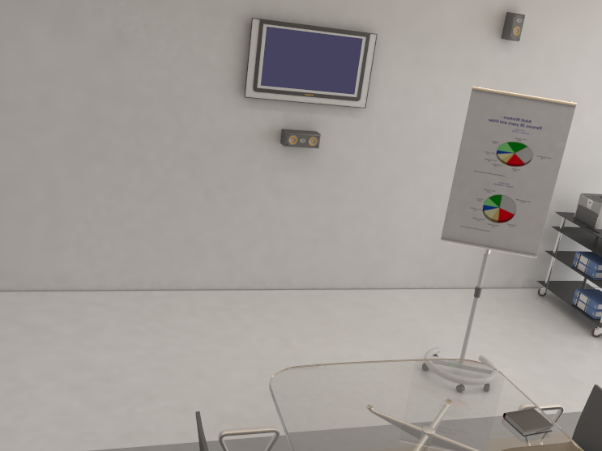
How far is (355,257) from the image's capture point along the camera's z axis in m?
6.45

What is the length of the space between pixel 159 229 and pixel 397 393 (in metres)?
2.93

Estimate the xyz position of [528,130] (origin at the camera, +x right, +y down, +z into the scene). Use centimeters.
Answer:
(147, -61, 461)

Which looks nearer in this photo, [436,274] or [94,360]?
[94,360]

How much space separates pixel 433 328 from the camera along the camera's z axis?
5979mm

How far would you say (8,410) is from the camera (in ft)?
13.9

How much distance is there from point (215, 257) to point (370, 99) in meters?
1.84

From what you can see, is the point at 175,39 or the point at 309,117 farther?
the point at 309,117

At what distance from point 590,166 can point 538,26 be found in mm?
1516

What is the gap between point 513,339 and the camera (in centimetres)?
595

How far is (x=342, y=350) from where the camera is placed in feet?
17.8

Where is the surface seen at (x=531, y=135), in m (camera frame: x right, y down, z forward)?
(1.50, -0.58, 4.62)

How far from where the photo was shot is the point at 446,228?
4.90 m

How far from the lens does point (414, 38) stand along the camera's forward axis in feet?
19.3

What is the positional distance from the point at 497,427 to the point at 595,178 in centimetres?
428

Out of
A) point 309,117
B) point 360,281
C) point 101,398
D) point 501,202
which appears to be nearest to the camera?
point 101,398

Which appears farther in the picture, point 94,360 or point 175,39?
point 175,39

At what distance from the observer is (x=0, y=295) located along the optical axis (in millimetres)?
5605

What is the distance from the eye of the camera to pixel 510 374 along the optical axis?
5371mm

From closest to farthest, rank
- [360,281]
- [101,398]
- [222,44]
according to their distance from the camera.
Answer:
[101,398] < [222,44] < [360,281]

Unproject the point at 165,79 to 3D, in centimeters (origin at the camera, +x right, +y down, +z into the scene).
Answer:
(-100, -108, 546)

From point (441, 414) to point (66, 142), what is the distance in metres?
3.49

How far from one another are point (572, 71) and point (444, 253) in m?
1.99
